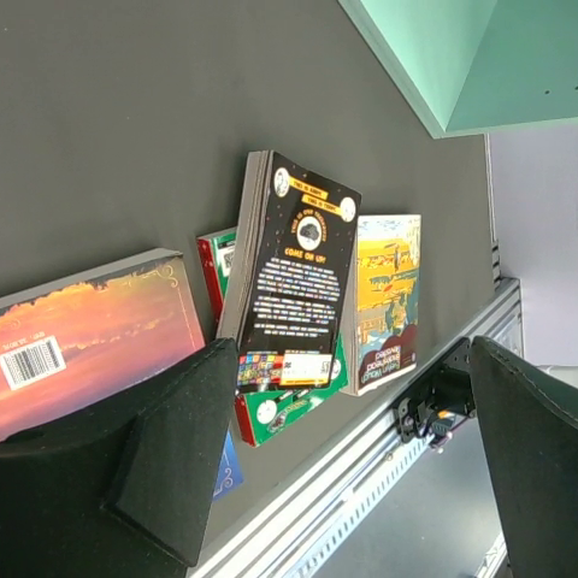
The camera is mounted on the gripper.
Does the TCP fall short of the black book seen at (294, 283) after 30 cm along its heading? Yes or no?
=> no
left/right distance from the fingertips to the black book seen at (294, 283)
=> Probably 0.051 m to the left.
